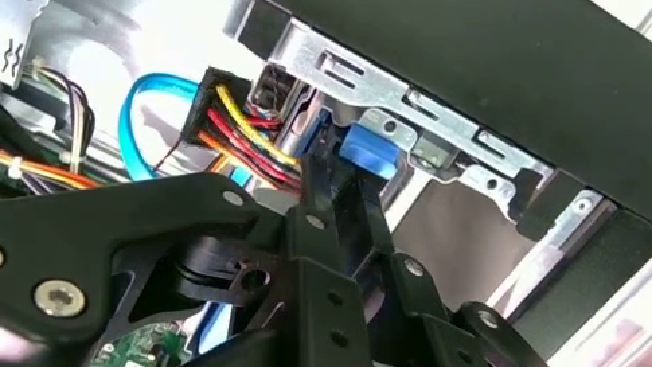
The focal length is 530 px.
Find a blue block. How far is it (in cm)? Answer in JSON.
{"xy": [364, 148], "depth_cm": 15.1}
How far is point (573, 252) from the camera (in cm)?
15.3
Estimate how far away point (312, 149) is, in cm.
16.4
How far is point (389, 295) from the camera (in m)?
0.116
